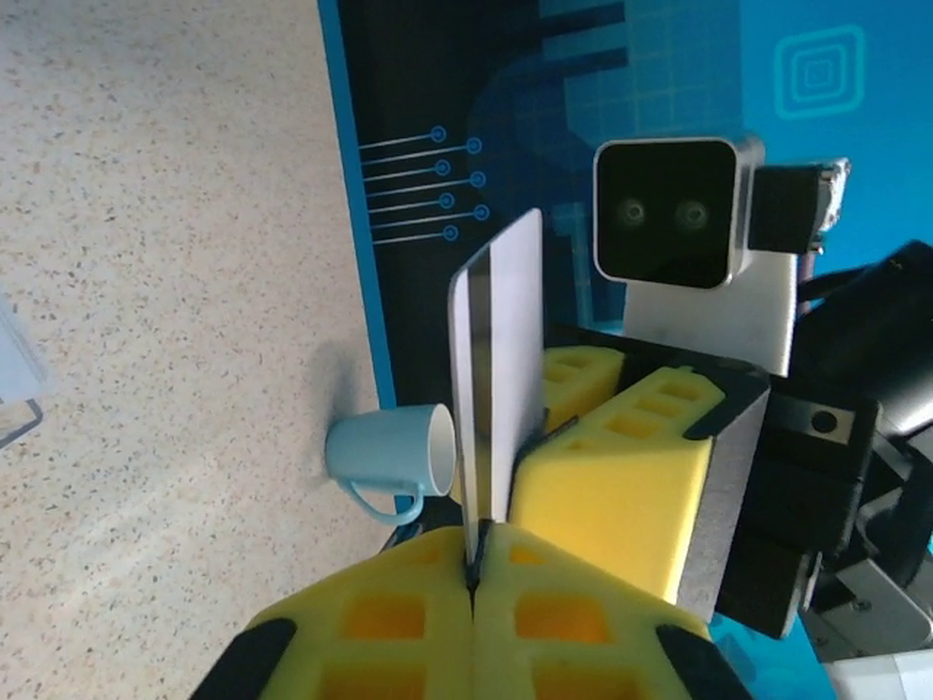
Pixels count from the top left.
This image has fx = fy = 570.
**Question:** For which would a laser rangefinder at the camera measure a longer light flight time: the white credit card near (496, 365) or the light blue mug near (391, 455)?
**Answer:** The light blue mug.

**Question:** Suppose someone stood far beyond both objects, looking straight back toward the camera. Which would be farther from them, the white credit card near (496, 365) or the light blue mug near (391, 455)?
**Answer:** The white credit card.

